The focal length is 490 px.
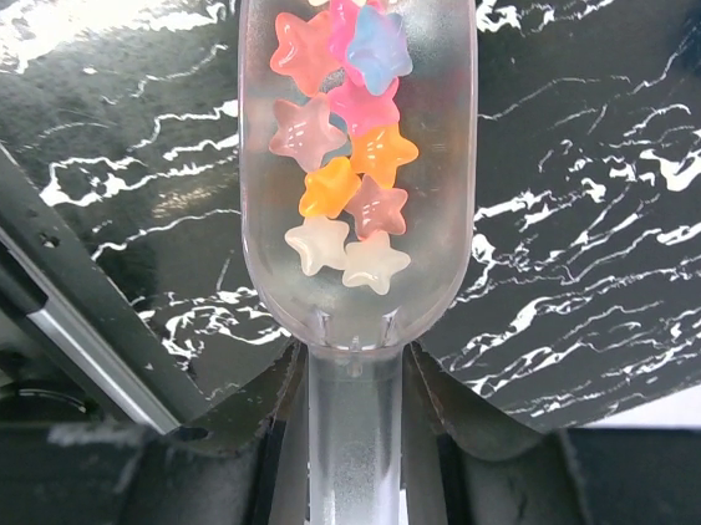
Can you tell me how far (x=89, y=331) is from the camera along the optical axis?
29.6 centimetres

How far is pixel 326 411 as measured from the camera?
0.393ft

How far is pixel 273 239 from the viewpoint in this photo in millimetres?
122

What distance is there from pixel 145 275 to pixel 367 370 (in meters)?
0.20

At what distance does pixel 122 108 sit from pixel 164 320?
127mm

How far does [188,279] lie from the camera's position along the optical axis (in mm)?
281

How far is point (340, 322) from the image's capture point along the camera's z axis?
4.74 inches

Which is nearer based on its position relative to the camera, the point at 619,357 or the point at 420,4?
the point at 420,4

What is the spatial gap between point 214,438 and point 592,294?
34.2 centimetres

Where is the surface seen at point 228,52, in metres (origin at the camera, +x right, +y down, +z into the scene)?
(-0.053, -0.092, 0.216)

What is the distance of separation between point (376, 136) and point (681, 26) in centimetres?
22.7

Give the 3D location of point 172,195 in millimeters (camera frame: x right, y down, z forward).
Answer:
(-90, -34, 251)

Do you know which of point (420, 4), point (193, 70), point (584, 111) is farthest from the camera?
point (584, 111)

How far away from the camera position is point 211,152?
0.24 meters

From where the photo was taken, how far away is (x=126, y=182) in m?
0.24

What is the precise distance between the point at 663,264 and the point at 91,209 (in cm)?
37.1

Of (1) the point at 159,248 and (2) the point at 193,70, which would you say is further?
(1) the point at 159,248

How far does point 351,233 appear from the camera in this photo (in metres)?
0.12

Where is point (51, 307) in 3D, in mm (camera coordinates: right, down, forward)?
(-171, 26, 280)

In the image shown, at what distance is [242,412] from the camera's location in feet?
0.27

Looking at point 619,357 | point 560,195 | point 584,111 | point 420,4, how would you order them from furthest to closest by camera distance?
point 619,357 > point 560,195 > point 584,111 > point 420,4
